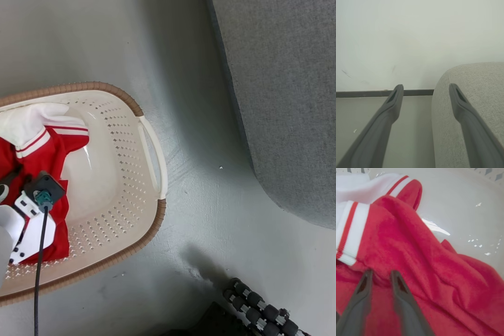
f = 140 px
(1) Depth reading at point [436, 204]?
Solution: Approx. 17.6 cm.
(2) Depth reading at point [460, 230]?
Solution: Approx. 18.2 cm.
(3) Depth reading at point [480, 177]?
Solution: Approx. 15.2 cm.
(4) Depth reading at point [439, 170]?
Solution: Approx. 15.7 cm.
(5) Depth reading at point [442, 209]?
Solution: Approx. 17.8 cm.
